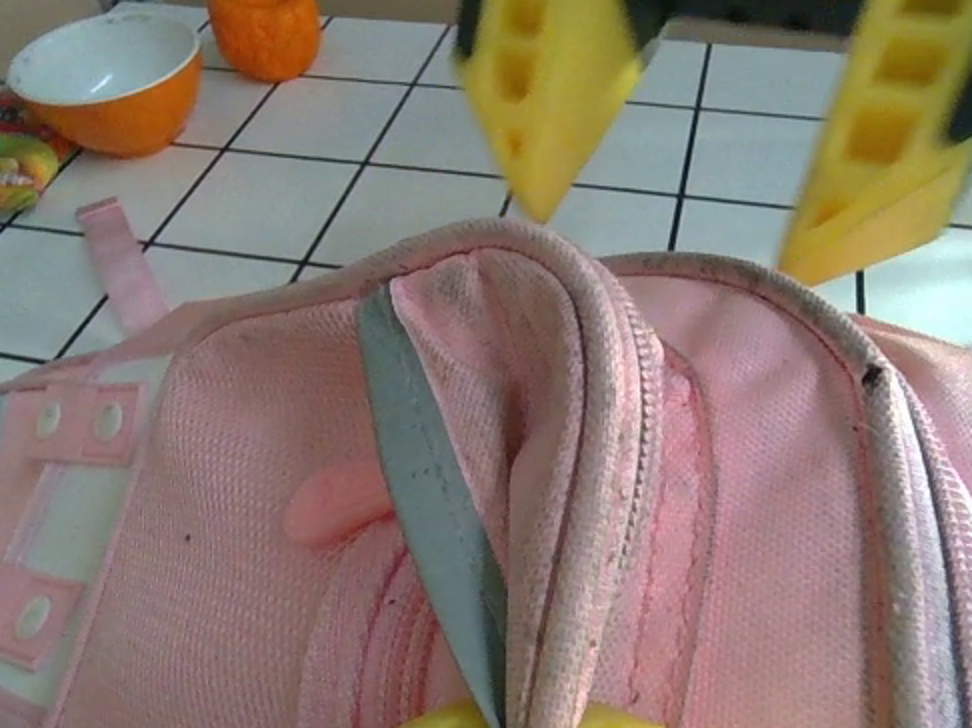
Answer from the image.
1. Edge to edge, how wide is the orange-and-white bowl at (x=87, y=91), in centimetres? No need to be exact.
11cm, roughly.
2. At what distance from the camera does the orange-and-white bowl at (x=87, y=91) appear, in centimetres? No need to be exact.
That's 51cm.
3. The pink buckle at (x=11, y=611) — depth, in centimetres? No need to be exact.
Around 22cm.
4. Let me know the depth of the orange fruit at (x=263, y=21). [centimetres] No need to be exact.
Close to 54cm.
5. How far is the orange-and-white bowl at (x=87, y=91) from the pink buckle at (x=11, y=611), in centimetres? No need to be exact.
It comes to 43cm.
